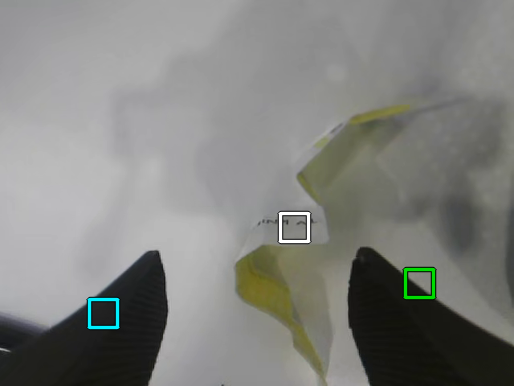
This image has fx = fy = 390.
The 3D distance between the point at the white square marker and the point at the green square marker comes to 0.056 metres.
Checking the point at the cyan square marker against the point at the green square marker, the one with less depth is the point at the cyan square marker.
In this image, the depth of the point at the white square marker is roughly 0.163 metres.
